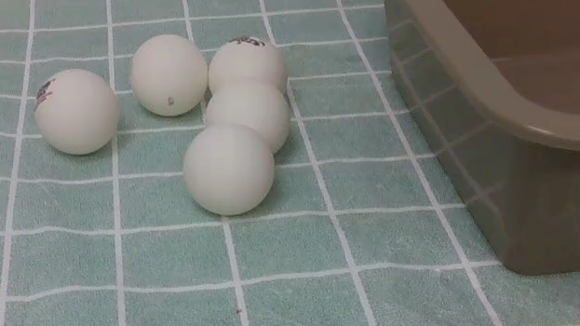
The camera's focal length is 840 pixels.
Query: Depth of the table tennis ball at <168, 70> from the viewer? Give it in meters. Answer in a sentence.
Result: The table tennis ball at <168, 70> lies at roughly 0.41 m from the camera.
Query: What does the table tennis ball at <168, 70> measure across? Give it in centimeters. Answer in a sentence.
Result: The true width of the table tennis ball at <168, 70> is 4 cm.
